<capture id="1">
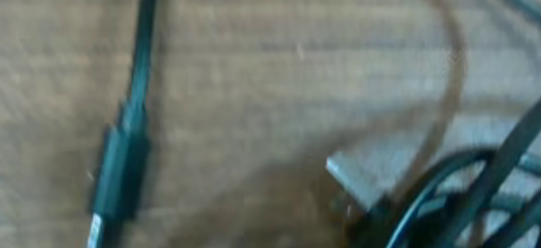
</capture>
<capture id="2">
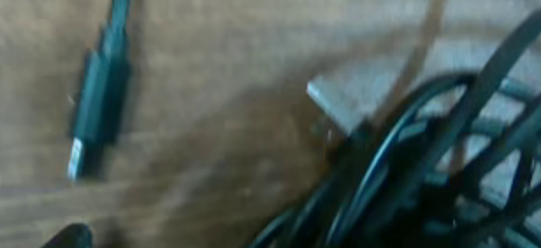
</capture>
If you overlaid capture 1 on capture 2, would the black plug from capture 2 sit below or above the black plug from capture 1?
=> above
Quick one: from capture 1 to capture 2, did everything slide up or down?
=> up
